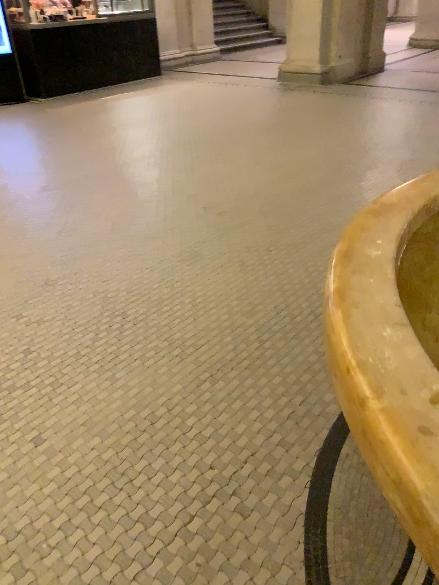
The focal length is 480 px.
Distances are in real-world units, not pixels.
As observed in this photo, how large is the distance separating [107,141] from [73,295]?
2.96 meters

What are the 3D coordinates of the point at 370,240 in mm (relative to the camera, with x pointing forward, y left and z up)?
(1088, -341, 104)

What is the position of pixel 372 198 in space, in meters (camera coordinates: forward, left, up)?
(3.45, -1.10, 0.62)

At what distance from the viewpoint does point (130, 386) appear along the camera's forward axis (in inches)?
73.8

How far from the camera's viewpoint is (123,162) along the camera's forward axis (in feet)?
14.3

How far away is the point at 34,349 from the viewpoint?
2.11 meters

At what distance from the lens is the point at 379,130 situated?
4949 mm

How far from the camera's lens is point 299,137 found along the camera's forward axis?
486 cm

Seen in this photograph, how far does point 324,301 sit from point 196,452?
895 mm

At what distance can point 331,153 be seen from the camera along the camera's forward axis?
172 inches

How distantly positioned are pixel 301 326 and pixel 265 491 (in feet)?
2.83

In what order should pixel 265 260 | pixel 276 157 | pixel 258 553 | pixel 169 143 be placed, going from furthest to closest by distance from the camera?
pixel 169 143, pixel 276 157, pixel 265 260, pixel 258 553

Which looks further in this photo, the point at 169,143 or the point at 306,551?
the point at 169,143

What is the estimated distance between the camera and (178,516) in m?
1.40

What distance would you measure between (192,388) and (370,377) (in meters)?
1.22

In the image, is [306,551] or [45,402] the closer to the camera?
[306,551]

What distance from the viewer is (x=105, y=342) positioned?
2.12m

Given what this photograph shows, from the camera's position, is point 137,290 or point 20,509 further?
point 137,290

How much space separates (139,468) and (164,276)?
1219 millimetres

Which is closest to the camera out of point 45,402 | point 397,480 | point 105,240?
point 397,480

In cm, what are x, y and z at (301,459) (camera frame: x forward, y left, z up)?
(155, -27, -55)

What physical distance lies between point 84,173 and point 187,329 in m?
2.49

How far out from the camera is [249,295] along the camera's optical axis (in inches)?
94.5
